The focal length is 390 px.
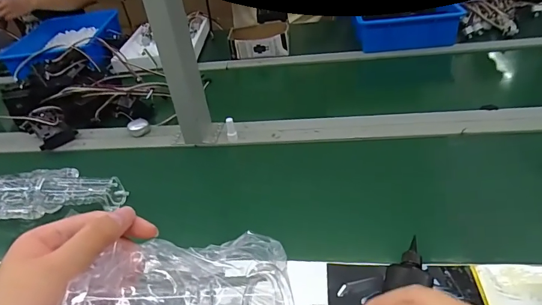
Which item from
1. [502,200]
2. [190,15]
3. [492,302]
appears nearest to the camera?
[492,302]

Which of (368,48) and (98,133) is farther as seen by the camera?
(368,48)

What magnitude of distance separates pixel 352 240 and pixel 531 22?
982 millimetres

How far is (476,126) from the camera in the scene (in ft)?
2.632

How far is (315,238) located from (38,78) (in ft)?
2.378

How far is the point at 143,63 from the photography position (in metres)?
1.184

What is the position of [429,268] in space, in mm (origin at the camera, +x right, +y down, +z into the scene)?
(209, 153, 516)

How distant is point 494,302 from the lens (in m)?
0.463

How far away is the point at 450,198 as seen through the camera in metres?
0.632

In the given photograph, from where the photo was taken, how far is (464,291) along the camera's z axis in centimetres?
48.1

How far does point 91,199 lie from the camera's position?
2.170 ft

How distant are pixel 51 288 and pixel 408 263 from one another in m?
0.415

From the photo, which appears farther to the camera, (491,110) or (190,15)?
(190,15)

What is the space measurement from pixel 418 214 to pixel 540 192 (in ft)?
0.592

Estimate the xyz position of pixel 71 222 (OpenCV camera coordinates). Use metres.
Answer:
(-0.130, 0.046, 0.254)

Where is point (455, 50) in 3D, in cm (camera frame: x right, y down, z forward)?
(49.0, -27.2, 103.6)

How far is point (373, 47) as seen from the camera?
109.6cm

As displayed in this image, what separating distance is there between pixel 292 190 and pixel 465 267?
0.333 metres

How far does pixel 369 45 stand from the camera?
109.8 cm

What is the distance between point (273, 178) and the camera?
77.6cm

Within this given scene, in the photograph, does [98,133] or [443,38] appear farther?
[443,38]

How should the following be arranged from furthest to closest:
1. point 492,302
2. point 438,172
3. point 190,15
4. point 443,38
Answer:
point 190,15
point 443,38
point 438,172
point 492,302

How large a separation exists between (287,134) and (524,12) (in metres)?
0.898
